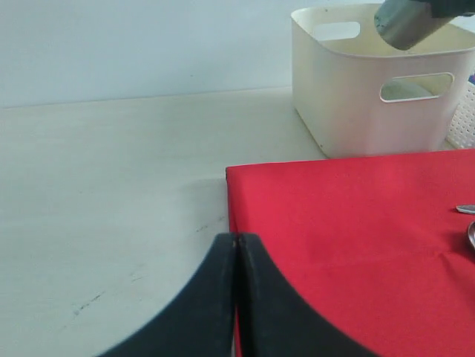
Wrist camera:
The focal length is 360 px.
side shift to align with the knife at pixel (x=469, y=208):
24cm right
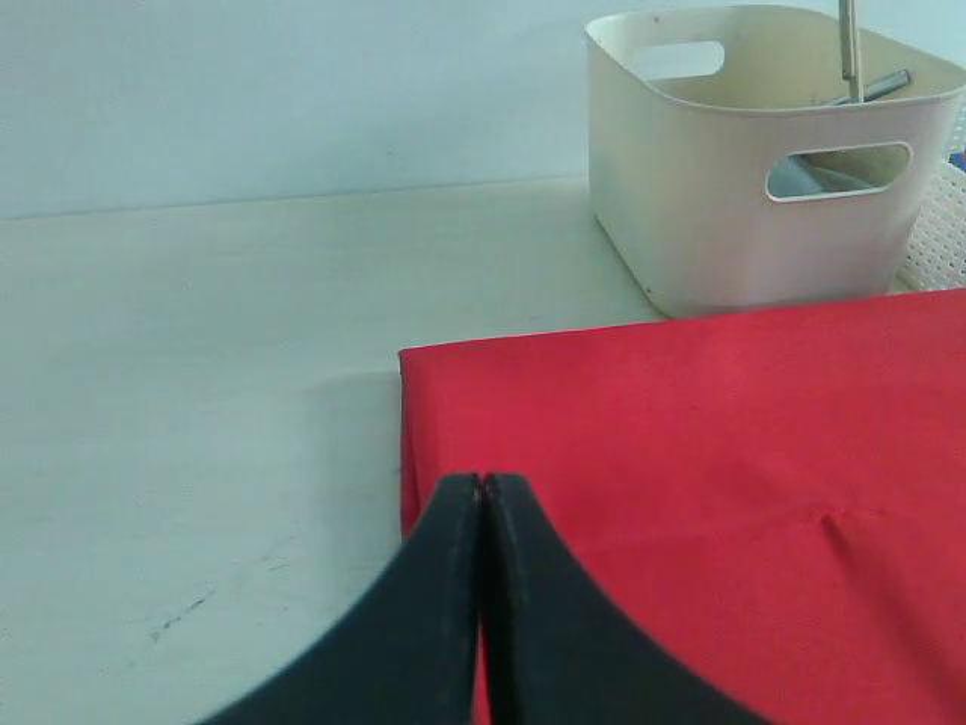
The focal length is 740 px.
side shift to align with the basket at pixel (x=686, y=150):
11cm right
